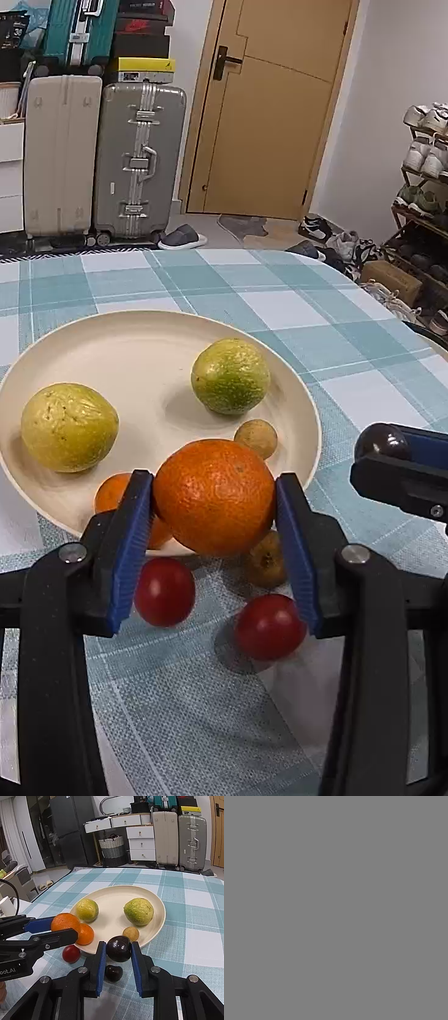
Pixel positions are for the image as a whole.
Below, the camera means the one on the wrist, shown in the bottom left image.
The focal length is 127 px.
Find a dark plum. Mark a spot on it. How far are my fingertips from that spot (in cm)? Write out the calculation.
Where the fingertips would meet: pixel (119, 950), depth ~ 12.9 cm
Dark plum: pixel (118, 951), depth ~ 12.0 cm
Ahead = object depth - fingertip depth = 12.0 - 12.9 = -0.9 cm
Right of the fingertips ~ -0.1 cm
Down from the fingertips ~ -0.1 cm
Straight-line distance = sqrt(ahead**2 + right**2 + down**2) = sqrt((-0.9)**2 + (-0.1)**2 + (-0.1)**2) = 0.9 cm
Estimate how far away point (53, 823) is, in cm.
173.0
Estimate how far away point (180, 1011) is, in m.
0.116
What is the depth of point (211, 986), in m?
0.129
